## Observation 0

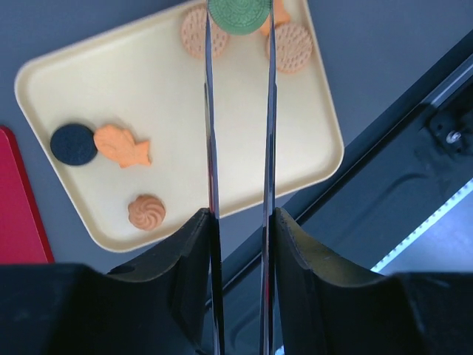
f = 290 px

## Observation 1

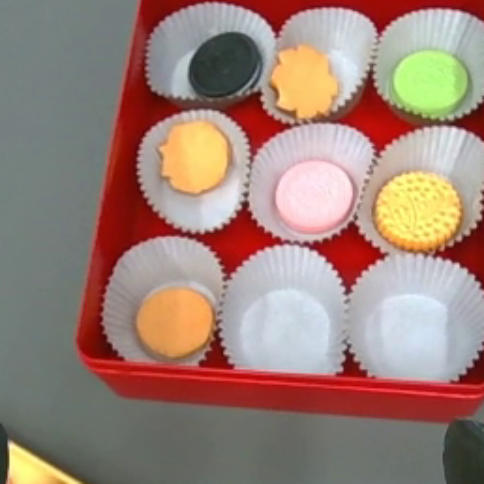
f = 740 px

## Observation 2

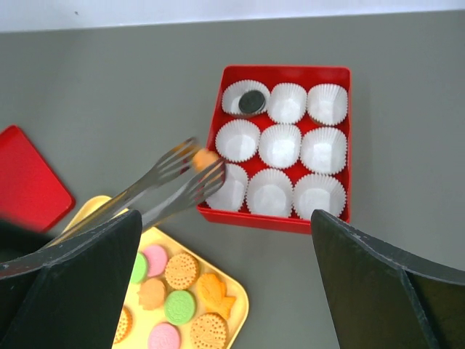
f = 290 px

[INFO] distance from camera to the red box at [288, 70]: 18.3 in.
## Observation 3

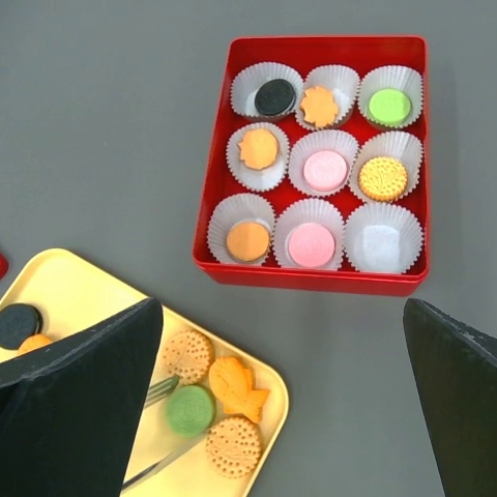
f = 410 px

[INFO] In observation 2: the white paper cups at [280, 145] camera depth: 18.0 in.
